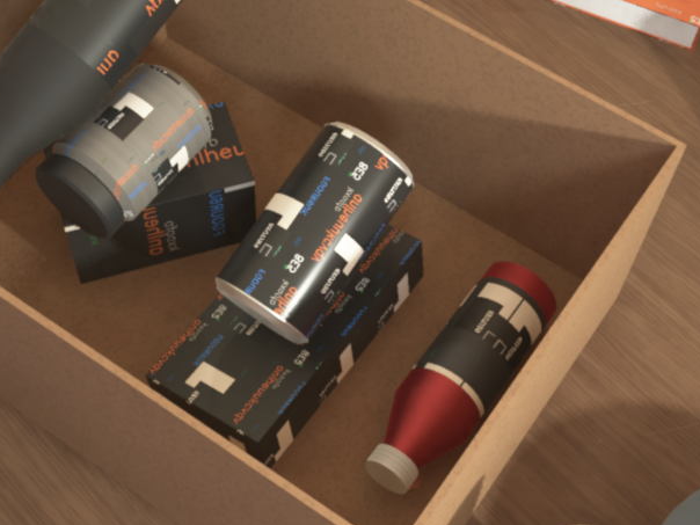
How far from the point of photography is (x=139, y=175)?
0.696 meters

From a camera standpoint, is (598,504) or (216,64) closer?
(598,504)

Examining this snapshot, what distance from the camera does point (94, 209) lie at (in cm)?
68.4

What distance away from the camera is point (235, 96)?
2.898ft

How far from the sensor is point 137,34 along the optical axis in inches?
26.76

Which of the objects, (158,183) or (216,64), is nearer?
(158,183)

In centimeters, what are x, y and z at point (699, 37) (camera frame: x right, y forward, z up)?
(28.5, 94.4, 18.3)

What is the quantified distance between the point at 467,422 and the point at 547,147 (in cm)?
17.9

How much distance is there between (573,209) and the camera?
0.760 metres

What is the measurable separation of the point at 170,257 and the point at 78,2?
0.198m

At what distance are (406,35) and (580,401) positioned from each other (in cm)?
26.2

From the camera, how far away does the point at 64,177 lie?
68.0cm

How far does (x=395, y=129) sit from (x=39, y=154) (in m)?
0.254

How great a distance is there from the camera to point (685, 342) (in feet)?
2.588

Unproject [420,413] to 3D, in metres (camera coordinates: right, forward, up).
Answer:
(0.042, 0.697, -0.090)

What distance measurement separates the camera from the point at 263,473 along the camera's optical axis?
546 millimetres
